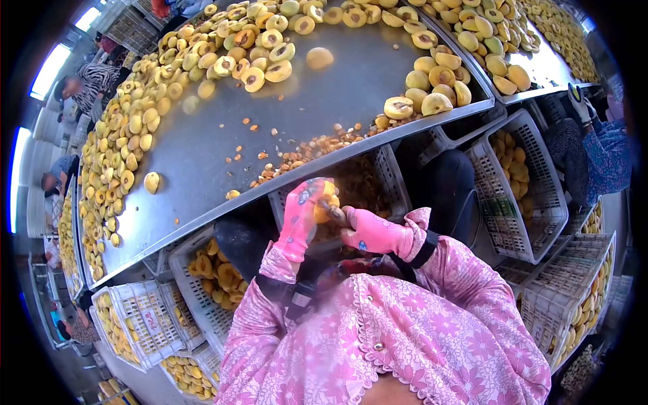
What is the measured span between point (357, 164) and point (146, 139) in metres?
0.868

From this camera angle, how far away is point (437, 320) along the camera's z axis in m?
0.200

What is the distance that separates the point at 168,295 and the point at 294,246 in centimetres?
83.2

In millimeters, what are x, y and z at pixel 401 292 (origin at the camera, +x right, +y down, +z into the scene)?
(105, 126, 266)

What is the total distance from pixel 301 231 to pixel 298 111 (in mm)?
297

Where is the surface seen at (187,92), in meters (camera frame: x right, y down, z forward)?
(-0.517, -0.412, 0.550)

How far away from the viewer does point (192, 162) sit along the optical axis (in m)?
0.493

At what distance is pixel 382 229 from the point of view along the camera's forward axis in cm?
30.5

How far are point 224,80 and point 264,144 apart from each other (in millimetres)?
310

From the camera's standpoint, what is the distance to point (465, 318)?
196mm

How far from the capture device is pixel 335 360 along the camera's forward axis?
0.576 ft

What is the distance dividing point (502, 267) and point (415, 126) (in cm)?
91.7

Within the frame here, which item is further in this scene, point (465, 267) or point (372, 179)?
point (372, 179)

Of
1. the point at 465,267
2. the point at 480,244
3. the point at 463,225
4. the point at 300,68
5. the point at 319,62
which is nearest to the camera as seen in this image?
the point at 465,267

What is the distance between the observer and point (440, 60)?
1.180ft

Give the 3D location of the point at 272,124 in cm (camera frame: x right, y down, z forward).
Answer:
(-13.5, -19.1, 46.1)

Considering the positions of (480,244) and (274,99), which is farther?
(480,244)

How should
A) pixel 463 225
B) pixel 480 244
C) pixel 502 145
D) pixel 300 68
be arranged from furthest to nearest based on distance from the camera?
1. pixel 480 244
2. pixel 502 145
3. pixel 300 68
4. pixel 463 225

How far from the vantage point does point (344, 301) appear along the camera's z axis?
0.277m

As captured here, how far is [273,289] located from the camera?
0.298 metres

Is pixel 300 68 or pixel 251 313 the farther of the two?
pixel 300 68

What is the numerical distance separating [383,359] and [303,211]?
227 millimetres

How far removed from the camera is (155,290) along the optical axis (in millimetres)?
608
